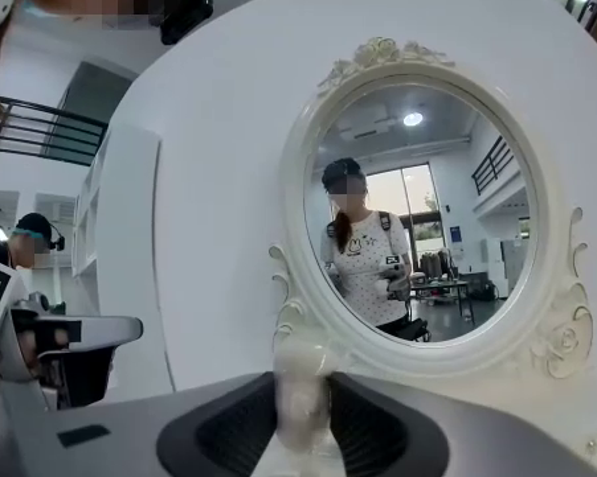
Find the distance between the spot at pixel column 334, row 119 and the camera.
Answer:
Close to 16.8 inches.
Depth difference? the spot at pixel column 152, row 371 vs. the spot at pixel column 404, row 112.
Answer:
by 10.4 inches
Figure out whether the spot at pixel column 225, row 140 or the spot at pixel column 335, row 254 is nearer the camera.
Answer:
The spot at pixel column 335, row 254.
the spot at pixel column 230, row 210 or the spot at pixel column 457, row 242 nearer to camera
Answer:
It looks like the spot at pixel column 457, row 242 is nearer.
